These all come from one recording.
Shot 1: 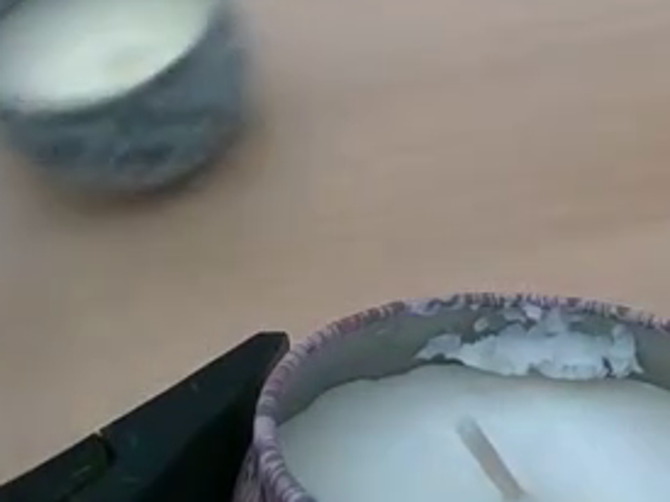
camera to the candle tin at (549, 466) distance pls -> 3.2 inches
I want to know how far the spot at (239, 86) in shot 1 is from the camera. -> 7.7 inches
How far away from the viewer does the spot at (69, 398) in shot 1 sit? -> 6.8 inches
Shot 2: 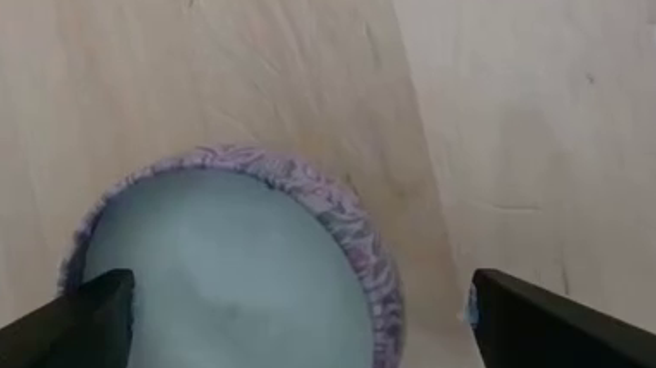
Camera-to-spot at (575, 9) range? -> 4.7 inches
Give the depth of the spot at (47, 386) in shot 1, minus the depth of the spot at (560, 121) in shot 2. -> 2.1 inches
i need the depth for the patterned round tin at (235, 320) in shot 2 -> 3.7 inches
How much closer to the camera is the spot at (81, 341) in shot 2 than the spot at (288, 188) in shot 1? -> 4.8 inches
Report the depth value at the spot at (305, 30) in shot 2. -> 4.8 inches
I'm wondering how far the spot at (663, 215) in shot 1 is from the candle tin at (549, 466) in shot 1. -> 4.5 inches
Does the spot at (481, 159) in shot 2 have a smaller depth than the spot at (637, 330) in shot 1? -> no
